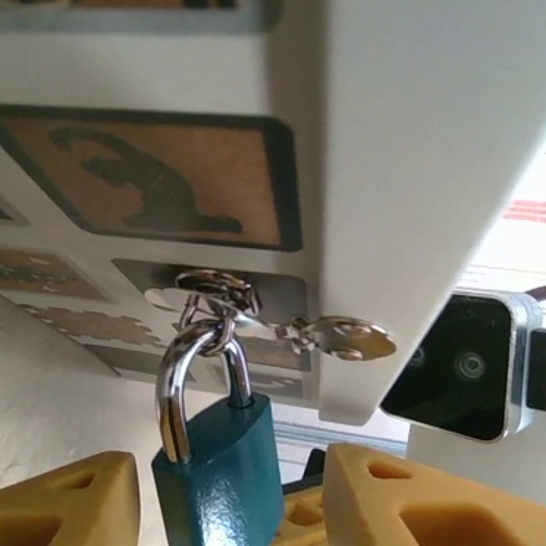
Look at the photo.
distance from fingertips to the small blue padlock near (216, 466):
0.4 centimetres.
